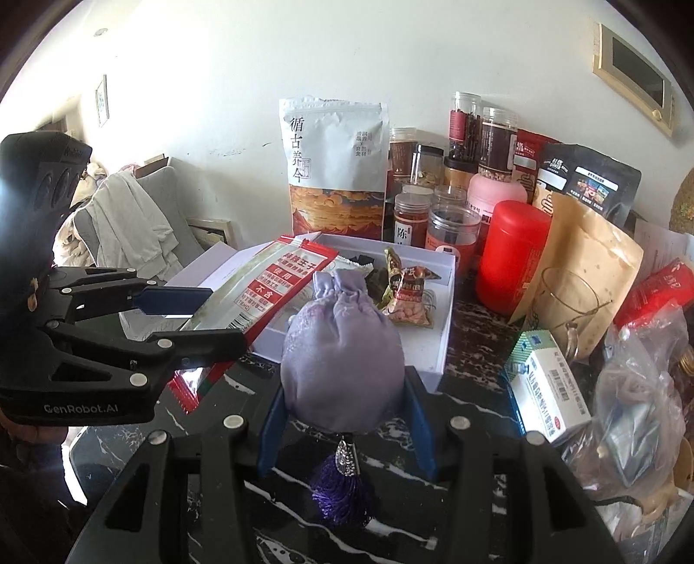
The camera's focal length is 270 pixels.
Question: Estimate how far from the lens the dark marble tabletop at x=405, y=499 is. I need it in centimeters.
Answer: 18.5 centimeters

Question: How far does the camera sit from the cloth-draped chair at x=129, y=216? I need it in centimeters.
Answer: 67.1 centimeters

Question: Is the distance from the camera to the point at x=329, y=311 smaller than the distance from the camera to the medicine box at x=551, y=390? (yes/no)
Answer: yes

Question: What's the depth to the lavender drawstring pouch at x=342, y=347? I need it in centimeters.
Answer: 10.0 centimeters

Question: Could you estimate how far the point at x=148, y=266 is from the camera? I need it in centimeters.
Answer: 75.2 centimeters

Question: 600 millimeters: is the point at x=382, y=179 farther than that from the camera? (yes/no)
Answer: no

